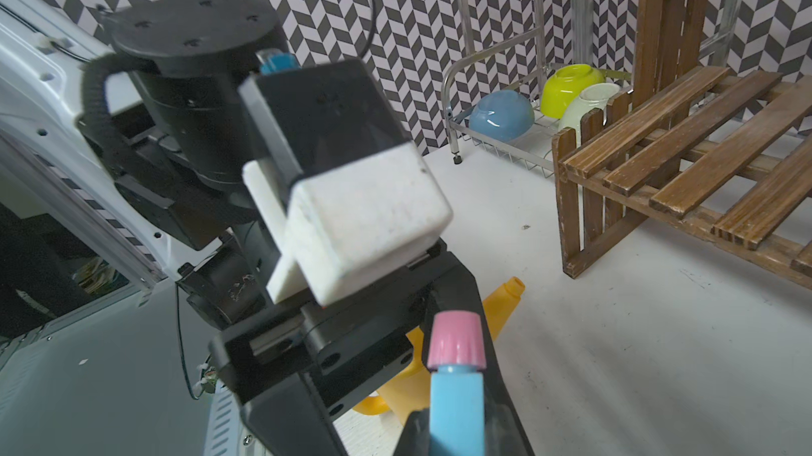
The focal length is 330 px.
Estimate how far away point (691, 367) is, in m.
0.290
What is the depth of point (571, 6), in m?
0.733
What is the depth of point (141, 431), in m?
0.404
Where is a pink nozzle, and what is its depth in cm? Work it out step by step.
Location: (456, 340)
Endpoints: (430, 340), (483, 341)
Span in pixels = sqrt((483 - 430)**2 + (341 - 340)**2) = 53 px
Physical span ~ 1.5 cm
Distance = focal length * physical span / span in pixels = 330 * 1.5 / 53 = 9.3 cm
